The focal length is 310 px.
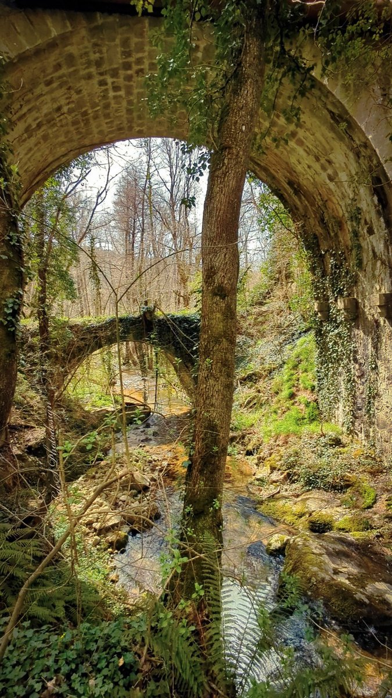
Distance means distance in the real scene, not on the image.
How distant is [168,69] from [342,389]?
5207 mm

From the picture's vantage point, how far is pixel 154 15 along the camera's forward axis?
3.43m

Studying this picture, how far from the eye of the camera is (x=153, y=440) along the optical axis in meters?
8.02

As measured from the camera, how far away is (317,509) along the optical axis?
14.8 ft

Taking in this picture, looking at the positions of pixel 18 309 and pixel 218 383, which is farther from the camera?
pixel 18 309

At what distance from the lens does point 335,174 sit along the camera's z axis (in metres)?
4.63

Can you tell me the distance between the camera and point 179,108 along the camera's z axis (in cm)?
471

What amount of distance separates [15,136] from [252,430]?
6738 mm

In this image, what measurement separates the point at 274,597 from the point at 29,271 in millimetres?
4598

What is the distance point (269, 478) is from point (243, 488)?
1.74ft

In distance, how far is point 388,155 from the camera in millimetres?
3545

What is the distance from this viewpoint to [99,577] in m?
3.31

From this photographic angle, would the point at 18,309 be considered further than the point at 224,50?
Yes

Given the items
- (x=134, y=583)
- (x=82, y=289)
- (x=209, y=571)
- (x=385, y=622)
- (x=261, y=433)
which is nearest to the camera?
(x=209, y=571)

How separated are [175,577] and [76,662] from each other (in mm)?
726

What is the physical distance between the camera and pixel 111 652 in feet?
6.21

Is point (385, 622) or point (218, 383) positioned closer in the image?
point (218, 383)

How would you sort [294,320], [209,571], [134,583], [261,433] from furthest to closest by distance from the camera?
[294,320] → [261,433] → [134,583] → [209,571]

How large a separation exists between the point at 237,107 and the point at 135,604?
3.65 m

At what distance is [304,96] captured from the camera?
281 centimetres

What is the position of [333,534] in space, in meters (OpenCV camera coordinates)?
(1.74, 2.35, 3.97)

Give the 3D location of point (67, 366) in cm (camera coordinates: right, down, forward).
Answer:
(-210, 28, 509)

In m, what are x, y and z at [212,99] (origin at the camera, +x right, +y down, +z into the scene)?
(0.14, -2.05, 2.56)
